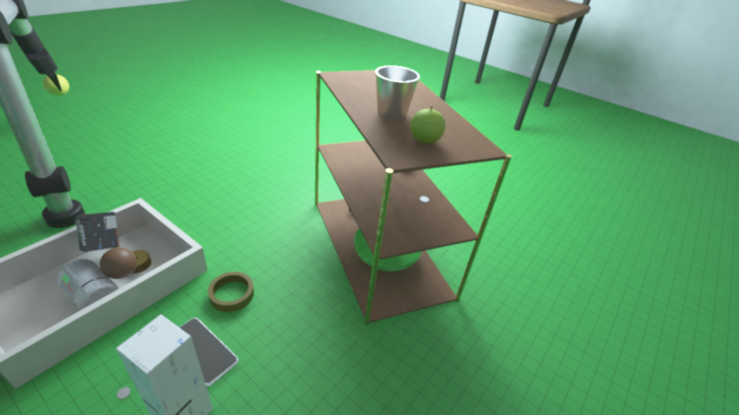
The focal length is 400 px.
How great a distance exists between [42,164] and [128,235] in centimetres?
24.0

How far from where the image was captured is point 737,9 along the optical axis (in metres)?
1.670

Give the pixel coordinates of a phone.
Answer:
(209, 352)

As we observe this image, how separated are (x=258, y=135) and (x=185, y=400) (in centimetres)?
103.5

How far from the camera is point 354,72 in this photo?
3.149ft

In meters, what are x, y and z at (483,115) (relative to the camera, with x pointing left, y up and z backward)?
(-0.520, 0.418, -1.811)

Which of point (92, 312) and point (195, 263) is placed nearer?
point (92, 312)

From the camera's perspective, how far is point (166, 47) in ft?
6.972

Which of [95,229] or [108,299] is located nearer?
[108,299]

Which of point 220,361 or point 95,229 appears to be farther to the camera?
point 95,229

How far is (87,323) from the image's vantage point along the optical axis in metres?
0.746

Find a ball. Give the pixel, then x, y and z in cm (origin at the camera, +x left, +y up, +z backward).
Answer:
(118, 263), at (51.0, -11.3, -80.8)

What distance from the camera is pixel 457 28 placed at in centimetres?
168.7

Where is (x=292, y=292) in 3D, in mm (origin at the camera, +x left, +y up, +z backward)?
(177, -196, -913)

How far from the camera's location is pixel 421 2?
2.527 metres

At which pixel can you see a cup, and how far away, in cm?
(395,91), 72.3 cm

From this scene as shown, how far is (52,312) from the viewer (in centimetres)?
81.1

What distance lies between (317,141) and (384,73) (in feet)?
1.086

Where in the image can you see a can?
(85, 282)

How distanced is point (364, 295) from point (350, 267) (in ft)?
0.301

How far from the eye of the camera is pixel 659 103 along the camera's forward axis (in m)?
1.978
